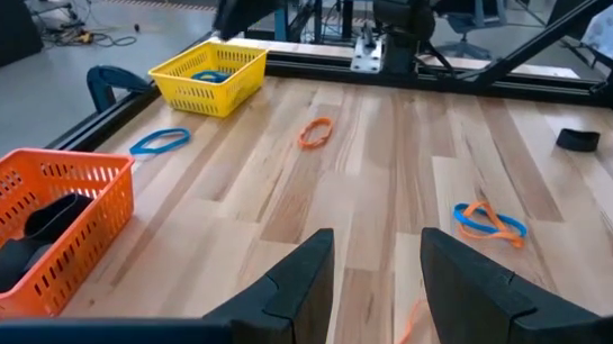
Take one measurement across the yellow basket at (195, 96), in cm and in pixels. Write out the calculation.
True span ≈ 14.9 cm
Opposite edges: (153, 68), (259, 86)
Apparent span = √((259 − 153)² + (86 − 68)²) = 108 px
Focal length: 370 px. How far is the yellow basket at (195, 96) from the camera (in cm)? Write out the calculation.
Distance = focal length × true span ÷ apparent span = 370 × 14.9 ÷ 108 = 51.0 cm
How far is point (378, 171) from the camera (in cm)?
43.1
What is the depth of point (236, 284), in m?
0.30
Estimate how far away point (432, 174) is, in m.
0.43
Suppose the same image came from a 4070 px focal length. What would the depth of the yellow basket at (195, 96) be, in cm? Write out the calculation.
Distance = focal length × true span ÷ apparent span = 4070 × 14.9 ÷ 108 = 561.5 cm
